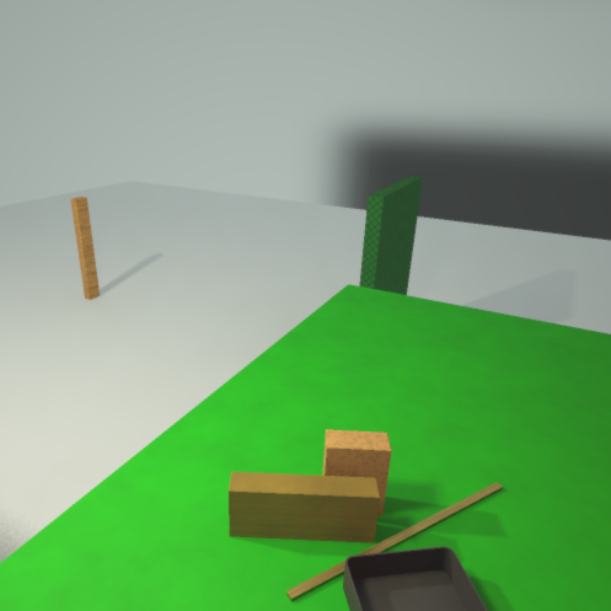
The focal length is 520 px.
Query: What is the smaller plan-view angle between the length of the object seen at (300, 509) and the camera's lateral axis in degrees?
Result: 1
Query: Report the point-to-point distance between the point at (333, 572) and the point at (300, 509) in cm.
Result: 6.3
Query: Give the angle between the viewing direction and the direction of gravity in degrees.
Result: 68
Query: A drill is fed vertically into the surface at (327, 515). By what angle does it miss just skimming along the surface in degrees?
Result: 0
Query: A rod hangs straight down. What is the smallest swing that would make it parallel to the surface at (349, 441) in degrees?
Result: 89
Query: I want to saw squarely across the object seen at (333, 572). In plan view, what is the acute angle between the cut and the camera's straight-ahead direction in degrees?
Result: 34
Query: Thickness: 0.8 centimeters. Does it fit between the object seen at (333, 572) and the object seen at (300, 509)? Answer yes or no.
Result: no
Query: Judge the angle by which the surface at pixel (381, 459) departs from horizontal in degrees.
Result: 90
